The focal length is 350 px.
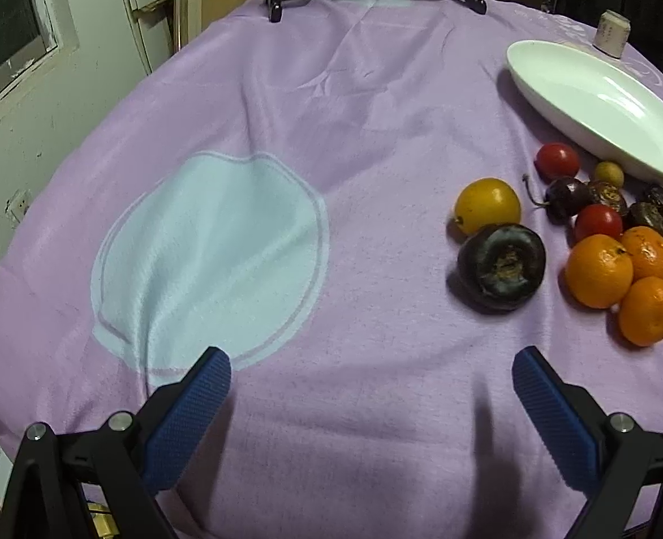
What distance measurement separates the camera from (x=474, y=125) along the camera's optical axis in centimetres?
24.1

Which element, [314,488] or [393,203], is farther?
[393,203]

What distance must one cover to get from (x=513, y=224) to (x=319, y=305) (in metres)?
0.101

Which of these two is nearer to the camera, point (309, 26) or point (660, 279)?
point (660, 279)

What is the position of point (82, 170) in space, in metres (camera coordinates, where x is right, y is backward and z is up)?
(-0.222, -0.239, 0.081)

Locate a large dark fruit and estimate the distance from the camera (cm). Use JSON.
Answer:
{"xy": [501, 266], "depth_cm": 14.7}

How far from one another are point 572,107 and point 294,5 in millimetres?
477

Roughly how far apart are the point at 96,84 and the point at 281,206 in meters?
1.274

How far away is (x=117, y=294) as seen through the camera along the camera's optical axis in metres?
0.152

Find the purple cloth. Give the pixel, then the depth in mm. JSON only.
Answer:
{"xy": [370, 116], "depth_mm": 245}

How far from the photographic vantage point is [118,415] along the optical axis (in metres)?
0.071

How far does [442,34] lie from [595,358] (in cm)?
41.3

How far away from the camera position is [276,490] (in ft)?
0.376

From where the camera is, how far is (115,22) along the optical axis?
0.865 metres

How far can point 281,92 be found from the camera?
10.85 inches

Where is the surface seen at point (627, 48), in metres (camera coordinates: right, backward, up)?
(0.641, -0.436, 0.486)

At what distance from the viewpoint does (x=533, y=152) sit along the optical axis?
0.222 m

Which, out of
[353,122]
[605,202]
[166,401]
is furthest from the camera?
[353,122]

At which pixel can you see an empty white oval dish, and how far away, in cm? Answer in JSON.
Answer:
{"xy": [604, 102], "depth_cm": 27.1}

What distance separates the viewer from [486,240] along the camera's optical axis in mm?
147
